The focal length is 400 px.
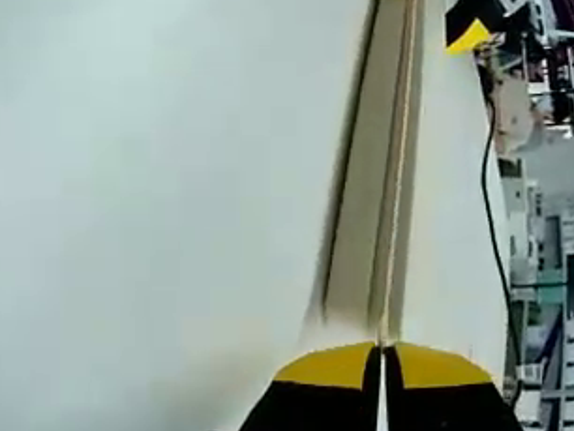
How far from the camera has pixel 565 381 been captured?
3438mm

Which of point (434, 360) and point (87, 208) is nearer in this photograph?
point (87, 208)

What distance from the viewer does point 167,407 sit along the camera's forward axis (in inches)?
3.42

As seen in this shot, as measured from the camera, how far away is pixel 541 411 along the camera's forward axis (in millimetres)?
3411

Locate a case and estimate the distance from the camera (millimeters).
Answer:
(370, 167), 161 millimeters

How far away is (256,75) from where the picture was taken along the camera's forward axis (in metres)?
0.119

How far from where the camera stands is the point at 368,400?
0.084 meters

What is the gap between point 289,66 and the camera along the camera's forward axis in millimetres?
134

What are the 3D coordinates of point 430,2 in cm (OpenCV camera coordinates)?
(7.8, -12.2, 19.3)

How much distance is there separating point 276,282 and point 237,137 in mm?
47

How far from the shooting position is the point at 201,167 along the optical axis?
101 millimetres

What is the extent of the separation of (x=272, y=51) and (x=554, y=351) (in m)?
4.938

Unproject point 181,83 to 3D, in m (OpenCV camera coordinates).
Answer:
(-0.028, -0.032, 0.094)

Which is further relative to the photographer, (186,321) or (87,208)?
(186,321)

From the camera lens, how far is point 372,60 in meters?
0.181

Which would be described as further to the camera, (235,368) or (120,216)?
(235,368)

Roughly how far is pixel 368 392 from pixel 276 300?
48mm

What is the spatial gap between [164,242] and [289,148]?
0.061m
